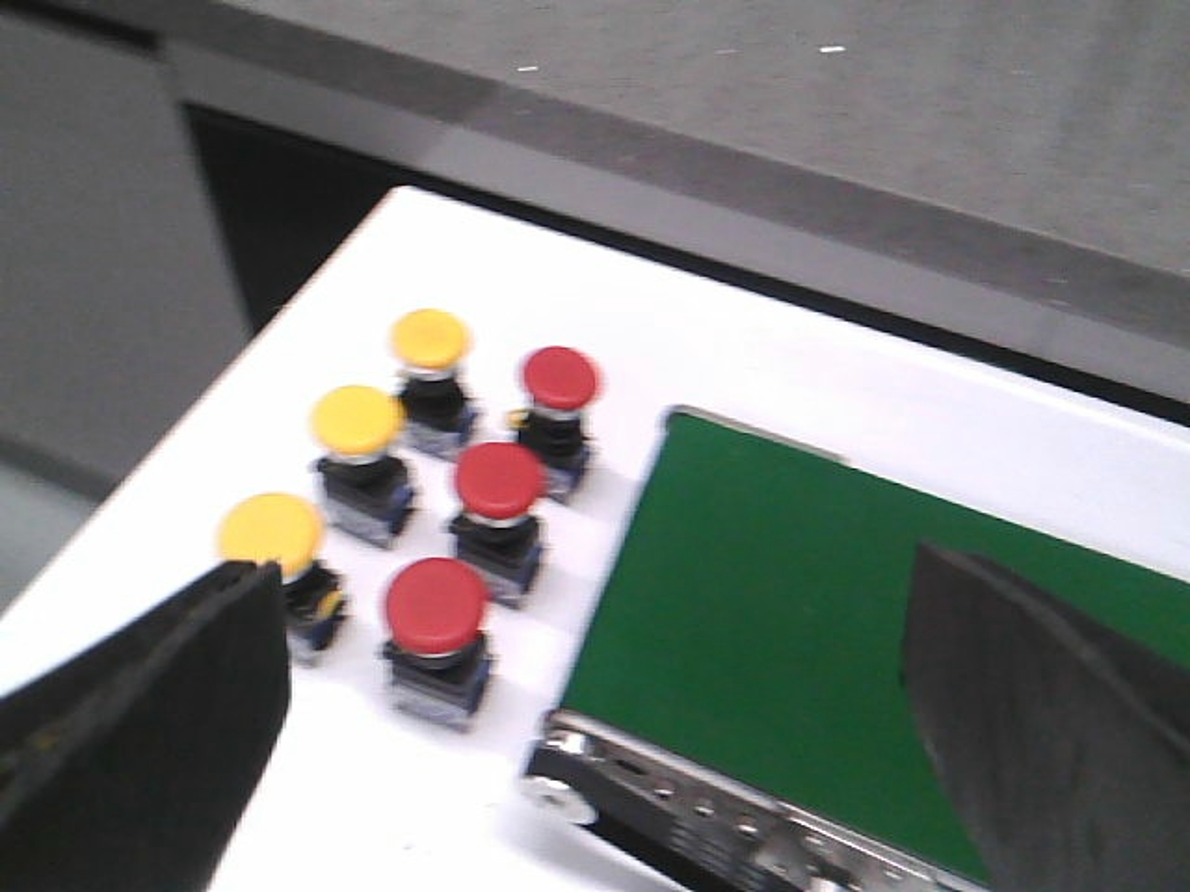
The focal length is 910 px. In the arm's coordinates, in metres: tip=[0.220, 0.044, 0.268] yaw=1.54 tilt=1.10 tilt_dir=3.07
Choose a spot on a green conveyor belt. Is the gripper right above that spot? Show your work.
Green conveyor belt: at (740, 649)
Where the gripper would land: below the picture
Error right in the picture ≈ 0.077 m
Error up in the picture ≈ 0.107 m
Picture right, in the arm's axes = (cos(yaw), sin(yaw)) = (cos(1.54), sin(1.54)) = (0.031, 1.000)
Picture up, in the arm's axes = (-sin(yaw), cos(yaw)) = (-1.000, 0.031)
Move = error right × picture right + error up × picture up = 0.077 × (0.031, 1.000) + 0.107 × (-1.000, 0.031) = (-0.105, 0.080) m
Goal = tip + move = (0.220, 0.044) + (-0.105, 0.080) = (0.115, 0.124) m
Distance to move = √((-0.105)² + 0.080²) = 0.132 m
Lined up (within 0.02 m)? 0.132 ≥ 0.02, so no
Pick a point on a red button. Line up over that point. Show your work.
Red button: at (436, 603)
Where the gripper would land: below the picture
Error right in the picture ≈ -0.035 m
Error up in the picture ≈ 0.116 m
Picture right, in the arm's axes = (cos(yaw), sin(yaw)) = (cos(1.54), sin(1.54)) = (0.031, 1.000)
Picture up, in the arm's axes = (-sin(yaw), cos(yaw)) = (-1.000, 0.031)
Move = error right × picture right + error up × picture up = -0.035 × (0.031, 1.000) + 0.116 × (-1.000, 0.031) = (-0.117, -0.031) m
Goal = tip + move = (0.220, 0.044) + (-0.117, -0.031) = (0.103, 0.013) m
Distance to move = √((-0.117)² + (-0.031)²) = 0.121 m
Already lined up (within 0.02 m)? 0.121 ≥ 0.02, so no
